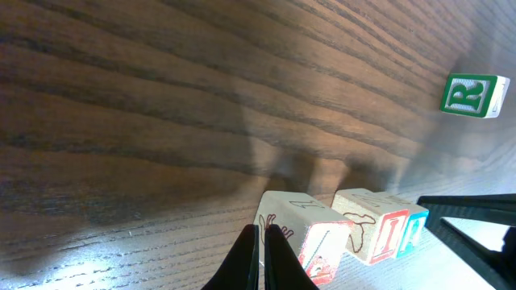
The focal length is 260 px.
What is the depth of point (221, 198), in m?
0.106
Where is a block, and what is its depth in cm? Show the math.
Position in the image: (476, 92)
Edges: (471, 116), (478, 75)
Size in the image = √((478 − 471)² + (116 − 75)²) = 42 px
Physical size ≈ 2.9 cm
Depth = focal length × physical size / size in the image = 260 × 2.9 / 42 = 18.0 cm
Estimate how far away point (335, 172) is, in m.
0.147
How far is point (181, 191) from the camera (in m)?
0.095
